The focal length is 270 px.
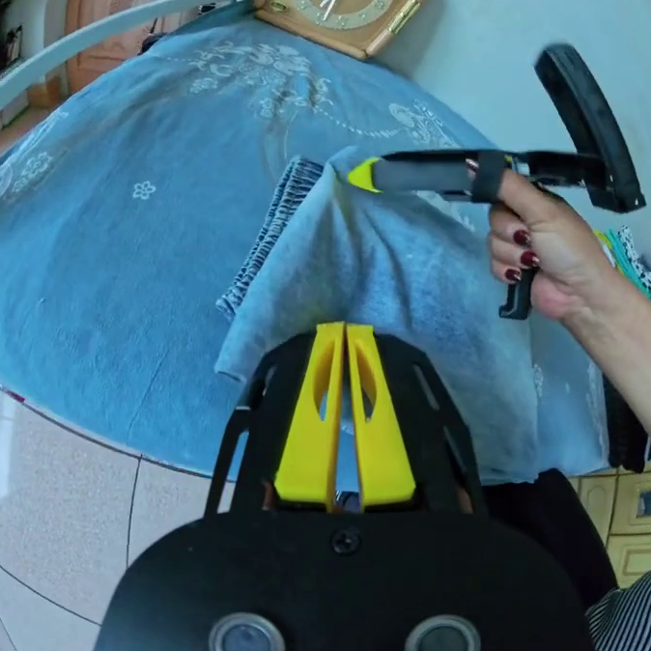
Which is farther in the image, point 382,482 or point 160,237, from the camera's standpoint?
point 160,237

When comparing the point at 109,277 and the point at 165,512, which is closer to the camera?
the point at 109,277

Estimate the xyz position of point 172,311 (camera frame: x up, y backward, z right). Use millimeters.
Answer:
(14, -238, -146)

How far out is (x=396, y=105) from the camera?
0.608 metres

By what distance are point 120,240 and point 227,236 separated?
119mm

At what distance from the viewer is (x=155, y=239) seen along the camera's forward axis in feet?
0.820

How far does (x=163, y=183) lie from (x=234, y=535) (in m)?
0.357

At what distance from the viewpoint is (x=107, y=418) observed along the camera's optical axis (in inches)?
7.52

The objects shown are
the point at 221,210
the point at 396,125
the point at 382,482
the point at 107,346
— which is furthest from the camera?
the point at 396,125

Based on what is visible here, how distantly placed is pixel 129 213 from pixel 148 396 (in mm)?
197

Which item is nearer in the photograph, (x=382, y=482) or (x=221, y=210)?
(x=382, y=482)

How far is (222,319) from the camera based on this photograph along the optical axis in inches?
10.07

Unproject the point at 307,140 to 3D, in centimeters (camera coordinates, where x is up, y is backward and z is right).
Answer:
(31.2, -40.1, -3.5)

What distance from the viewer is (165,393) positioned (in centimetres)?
21.6

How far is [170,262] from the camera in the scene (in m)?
0.250

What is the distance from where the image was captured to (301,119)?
41.8cm

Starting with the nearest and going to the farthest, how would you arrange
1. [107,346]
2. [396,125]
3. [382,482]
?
[382,482] < [107,346] < [396,125]

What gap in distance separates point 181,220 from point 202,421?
8.34 inches

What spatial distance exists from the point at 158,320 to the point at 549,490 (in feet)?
2.304

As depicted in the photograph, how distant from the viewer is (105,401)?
193mm

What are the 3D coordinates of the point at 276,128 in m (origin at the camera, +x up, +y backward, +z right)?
(0.324, -0.381, -0.086)

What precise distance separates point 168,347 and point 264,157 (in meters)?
0.291

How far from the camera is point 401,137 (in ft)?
1.776
